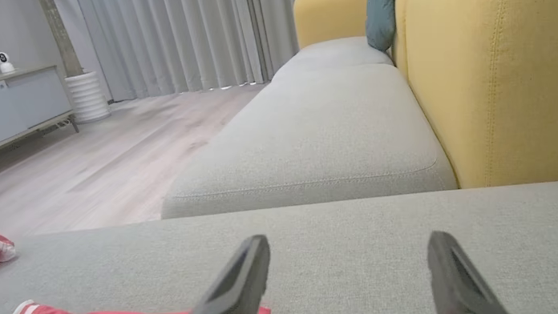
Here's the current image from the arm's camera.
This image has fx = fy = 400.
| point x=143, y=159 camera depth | 228 cm |
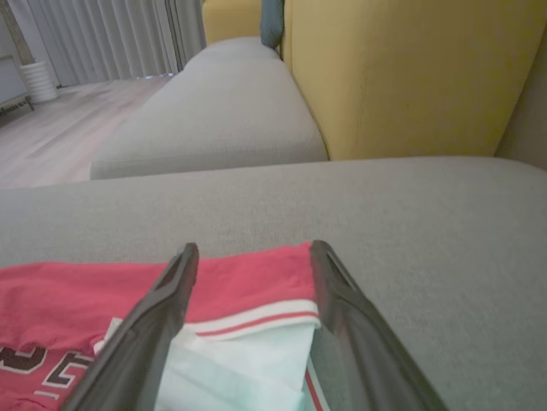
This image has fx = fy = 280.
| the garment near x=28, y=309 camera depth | 20 cm |
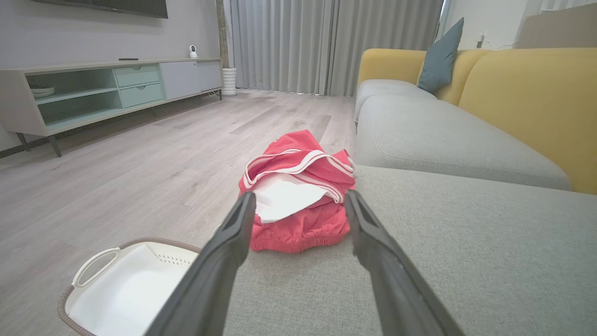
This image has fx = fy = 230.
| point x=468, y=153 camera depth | 65 cm |
